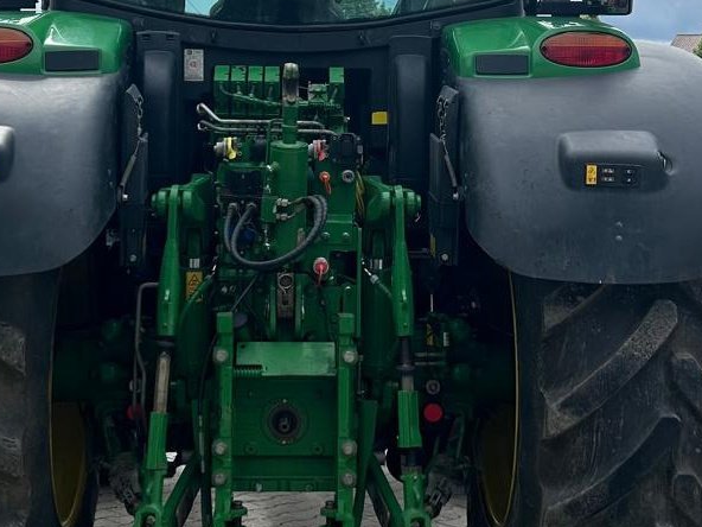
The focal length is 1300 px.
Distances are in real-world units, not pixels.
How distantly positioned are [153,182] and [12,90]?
742 millimetres

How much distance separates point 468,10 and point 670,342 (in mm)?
1530

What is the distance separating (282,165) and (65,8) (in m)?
1.18

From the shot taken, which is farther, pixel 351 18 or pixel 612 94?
pixel 351 18

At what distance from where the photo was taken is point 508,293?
13.1ft

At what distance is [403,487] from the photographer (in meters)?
3.68

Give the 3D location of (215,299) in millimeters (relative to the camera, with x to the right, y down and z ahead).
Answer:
(-402, 107, 3835)

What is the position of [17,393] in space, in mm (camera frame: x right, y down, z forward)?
(-859, 335, 3321)

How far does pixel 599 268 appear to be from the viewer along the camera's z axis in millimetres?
3297

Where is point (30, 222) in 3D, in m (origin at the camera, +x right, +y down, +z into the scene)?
(-0.81, -0.10, 3.24)

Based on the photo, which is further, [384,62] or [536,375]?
[384,62]

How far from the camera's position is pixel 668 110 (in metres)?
3.47

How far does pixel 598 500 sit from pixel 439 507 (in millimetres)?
745

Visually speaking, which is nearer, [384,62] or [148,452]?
[148,452]

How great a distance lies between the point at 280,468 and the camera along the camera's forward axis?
3.64m

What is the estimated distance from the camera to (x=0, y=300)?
332 centimetres

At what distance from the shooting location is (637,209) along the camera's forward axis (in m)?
3.29

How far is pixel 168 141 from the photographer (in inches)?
162

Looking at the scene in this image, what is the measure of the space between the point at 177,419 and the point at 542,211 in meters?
1.31

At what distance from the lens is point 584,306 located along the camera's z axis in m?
3.38

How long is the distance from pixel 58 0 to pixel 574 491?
92.9 inches
